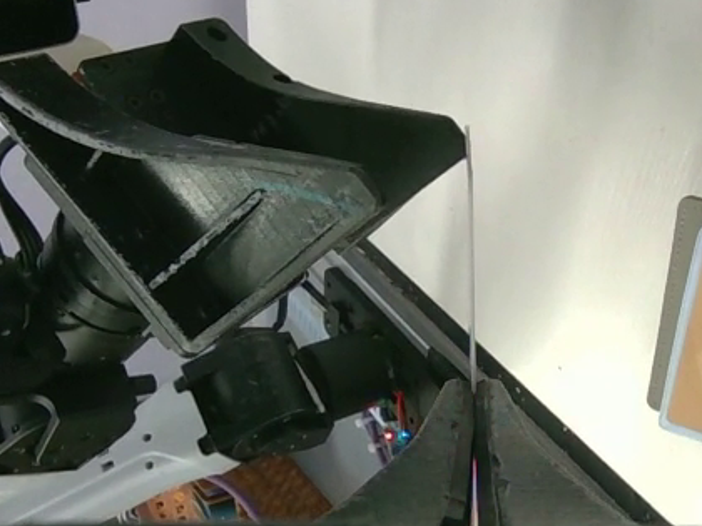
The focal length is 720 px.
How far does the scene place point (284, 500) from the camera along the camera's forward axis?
0.732 metres

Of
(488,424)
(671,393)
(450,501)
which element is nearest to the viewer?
(450,501)

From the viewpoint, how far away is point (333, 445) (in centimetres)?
70.3

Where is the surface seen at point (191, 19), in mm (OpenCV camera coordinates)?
(-135, -215, 689)

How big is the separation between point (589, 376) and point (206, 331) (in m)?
0.230

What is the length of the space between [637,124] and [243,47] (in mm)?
169

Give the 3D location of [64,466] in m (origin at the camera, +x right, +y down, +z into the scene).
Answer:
(-0.139, 0.102, 0.380)

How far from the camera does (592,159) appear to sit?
1.116ft

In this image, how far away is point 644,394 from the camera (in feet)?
1.117

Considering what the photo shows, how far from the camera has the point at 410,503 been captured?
0.081m

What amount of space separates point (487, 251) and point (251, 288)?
0.242m

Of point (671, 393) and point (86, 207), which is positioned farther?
point (671, 393)

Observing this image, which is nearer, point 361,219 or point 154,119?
point 361,219

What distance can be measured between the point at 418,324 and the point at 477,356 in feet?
0.194

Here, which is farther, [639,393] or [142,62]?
[639,393]

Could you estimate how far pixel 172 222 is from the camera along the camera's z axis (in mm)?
231

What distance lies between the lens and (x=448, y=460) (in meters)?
0.097

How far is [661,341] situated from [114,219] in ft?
0.706

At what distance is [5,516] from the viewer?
17.90 inches

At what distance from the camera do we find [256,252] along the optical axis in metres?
0.217

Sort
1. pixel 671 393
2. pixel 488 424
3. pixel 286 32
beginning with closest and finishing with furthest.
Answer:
1. pixel 488 424
2. pixel 671 393
3. pixel 286 32

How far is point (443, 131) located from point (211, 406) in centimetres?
32.0

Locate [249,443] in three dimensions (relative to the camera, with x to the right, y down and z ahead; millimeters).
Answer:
(-64, 118, 484)
